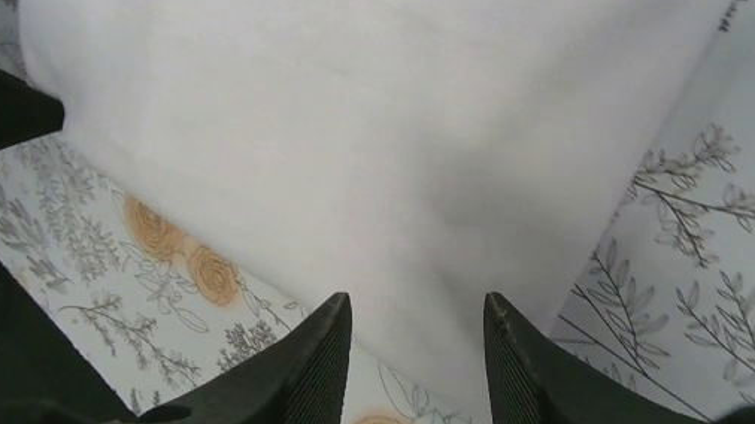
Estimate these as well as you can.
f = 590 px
Along the gripper's pointing direction, the cloth located at 412,97 lies ahead of the fingertips by 6.5 cm.
